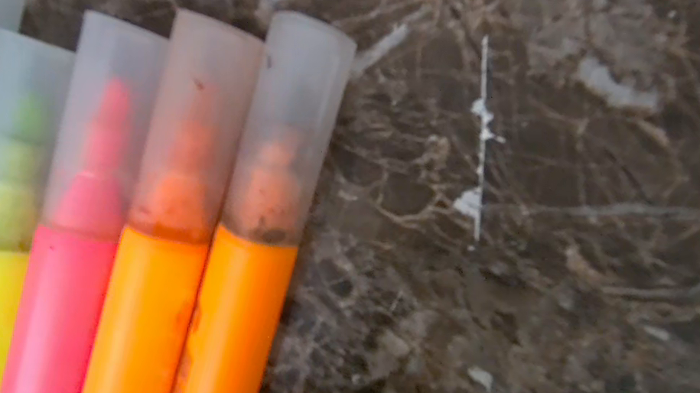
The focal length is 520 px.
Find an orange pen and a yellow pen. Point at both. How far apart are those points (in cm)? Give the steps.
Orange pen: at (216, 57), depth ≈ 8.8 cm
Yellow pen: at (27, 76), depth ≈ 9.2 cm
Gap across the image ≈ 3.5 cm
Depth gap = 9.2 − 8.8 = 0.4 cm
Total distance = √(gap across the image² + depth gap²) = √(3.5² + 0.4²) = 3.5 cm
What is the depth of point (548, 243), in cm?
9.7
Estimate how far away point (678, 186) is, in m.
0.094
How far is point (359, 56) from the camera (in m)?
0.096
